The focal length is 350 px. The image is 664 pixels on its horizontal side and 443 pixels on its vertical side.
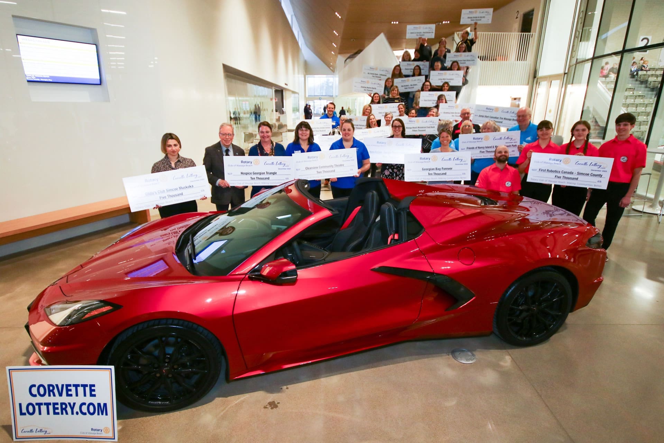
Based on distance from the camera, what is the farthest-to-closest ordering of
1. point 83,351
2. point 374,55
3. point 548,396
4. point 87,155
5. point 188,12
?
point 374,55
point 188,12
point 87,155
point 548,396
point 83,351

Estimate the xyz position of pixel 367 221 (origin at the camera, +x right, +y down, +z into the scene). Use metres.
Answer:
(0.28, 0.00, 2.80)

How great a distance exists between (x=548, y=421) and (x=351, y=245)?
1635 mm

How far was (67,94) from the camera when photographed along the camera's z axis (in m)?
5.22

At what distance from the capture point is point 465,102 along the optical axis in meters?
12.4

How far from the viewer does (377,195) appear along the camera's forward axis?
9.76 feet

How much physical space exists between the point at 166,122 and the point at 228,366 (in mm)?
5752

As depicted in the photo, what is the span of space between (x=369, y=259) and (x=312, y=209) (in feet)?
1.66

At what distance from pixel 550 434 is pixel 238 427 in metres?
1.83

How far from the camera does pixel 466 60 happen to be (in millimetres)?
8820

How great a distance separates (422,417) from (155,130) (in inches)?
251

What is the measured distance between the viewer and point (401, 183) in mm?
3246

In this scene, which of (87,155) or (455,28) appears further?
(455,28)

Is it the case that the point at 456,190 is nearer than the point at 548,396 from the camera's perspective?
No

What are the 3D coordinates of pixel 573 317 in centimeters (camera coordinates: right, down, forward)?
(227, 90, 332)

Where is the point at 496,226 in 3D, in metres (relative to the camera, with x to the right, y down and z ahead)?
(1.21, 0.04, 2.61)

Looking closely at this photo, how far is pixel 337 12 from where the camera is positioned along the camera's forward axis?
1666 cm

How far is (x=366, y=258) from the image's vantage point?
90.5 inches

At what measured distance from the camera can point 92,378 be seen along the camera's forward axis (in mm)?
1834

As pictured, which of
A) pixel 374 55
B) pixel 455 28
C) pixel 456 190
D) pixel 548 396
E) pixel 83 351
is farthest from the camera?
pixel 455 28

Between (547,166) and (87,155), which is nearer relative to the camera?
(547,166)

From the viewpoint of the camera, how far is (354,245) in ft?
8.48

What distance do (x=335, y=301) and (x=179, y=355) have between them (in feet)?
3.21
